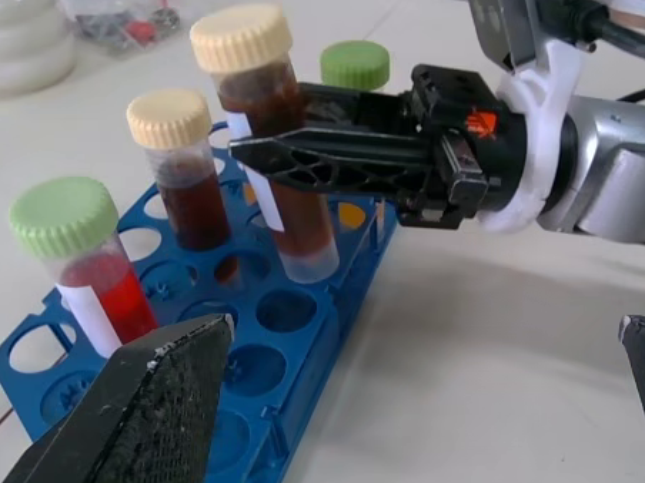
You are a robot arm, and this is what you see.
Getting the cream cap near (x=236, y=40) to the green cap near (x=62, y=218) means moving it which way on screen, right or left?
left
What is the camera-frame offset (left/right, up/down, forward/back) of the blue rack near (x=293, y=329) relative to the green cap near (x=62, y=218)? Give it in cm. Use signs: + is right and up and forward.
7.2, -4.4, 6.9
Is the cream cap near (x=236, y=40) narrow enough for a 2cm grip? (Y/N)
N
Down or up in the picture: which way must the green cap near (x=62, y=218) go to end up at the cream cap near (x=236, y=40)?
up
